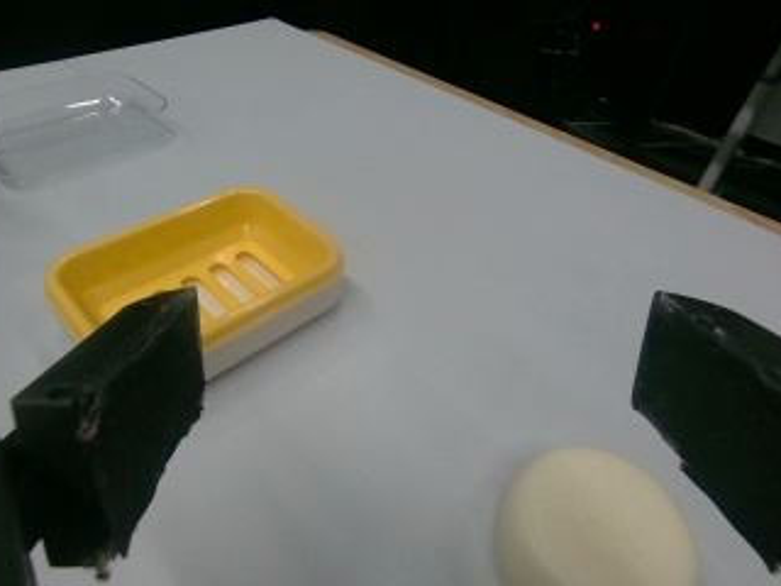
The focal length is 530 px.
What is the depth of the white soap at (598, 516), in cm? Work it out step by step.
True size ~ 6.4 cm
Edge pixels: (499, 516), (682, 516)
Apparent size = 682 - 499 = 183 px
Depth = focal length * true size / apparent size = 530 * 6.4 / 183 = 18.5 cm
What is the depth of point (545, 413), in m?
0.259
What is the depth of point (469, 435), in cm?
24.7
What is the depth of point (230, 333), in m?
0.241
